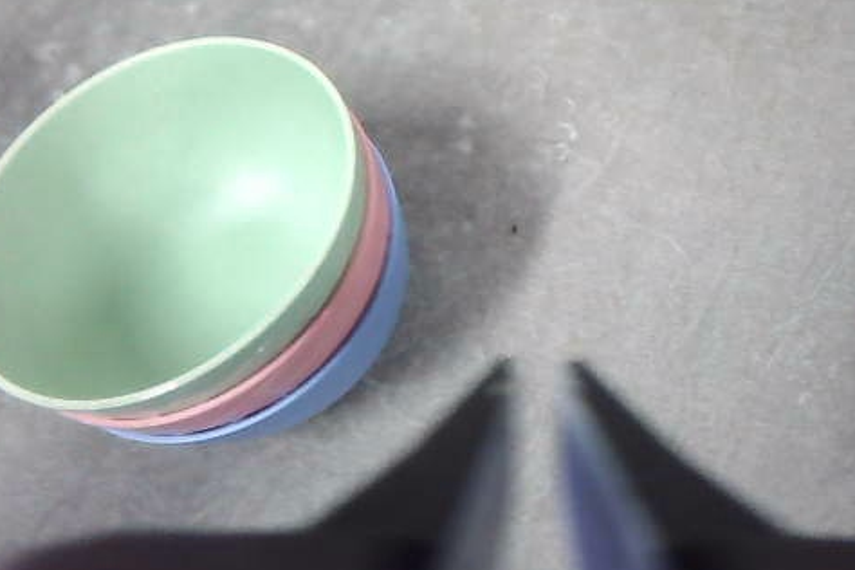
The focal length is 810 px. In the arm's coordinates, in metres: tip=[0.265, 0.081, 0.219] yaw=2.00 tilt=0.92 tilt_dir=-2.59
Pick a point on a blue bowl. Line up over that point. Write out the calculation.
Blue bowl: at (334, 379)
Going straight down, the gripper lands at: (613, 564)
Error right in the image ~ -0.096 m
Error up in the image ~ 0.054 m
Image right, in the arm's axes = (cos(yaw), sin(yaw)) = (cos(2.00), sin(2.00)) = (-0.416, 0.909)
Image up, in the arm's axes = (-sin(yaw), cos(yaw)) = (-0.909, -0.416)
Move = error right * image right + error up * image up = -0.096 * (-0.416, 0.909) + 0.054 * (-0.909, -0.416) = (-0.009, -0.110) m
Target = tip + move = (0.265, 0.081) + (-0.009, -0.110) = (0.256, -0.029) m
Distance to move = sqrt((-0.009)**2 + (-0.110)**2) = 0.110 m
Lined up already (within 0.02 m)? 0.110 >= 0.02, so no
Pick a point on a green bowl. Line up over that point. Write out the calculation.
Green bowl: at (166, 226)
Going straight down, the gripper lands at: (613, 564)
Error right in the image ~ -0.187 m
Error up in the image ~ 0.130 m
Image right, in the arm's axes = (cos(yaw), sin(yaw)) = (cos(2.00), sin(2.00)) = (-0.416, 0.909)
Image up, in the arm's axes = (-sin(yaw), cos(yaw)) = (-0.909, -0.416)
Move = error right * image right + error up * image up = -0.187 * (-0.416, 0.909) + 0.130 * (-0.909, -0.416) = (-0.040, -0.224) m
Target = tip + move = (0.265, 0.081) + (-0.040, -0.224) = (0.225, -0.143) m
Distance to move = sqrt((-0.040)**2 + (-0.224)**2) = 0.228 m
Lined up already (within 0.02 m)? 0.228 >= 0.02, so no
